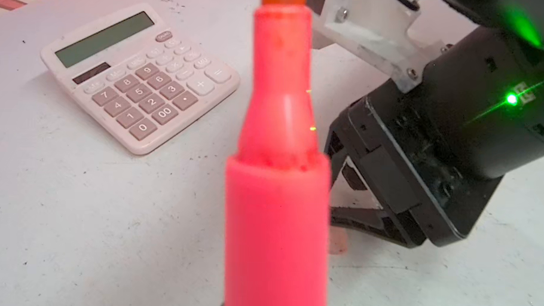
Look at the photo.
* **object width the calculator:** 11.5 cm
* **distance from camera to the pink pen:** 5.5 cm
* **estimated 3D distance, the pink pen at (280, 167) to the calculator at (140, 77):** 32.4 cm
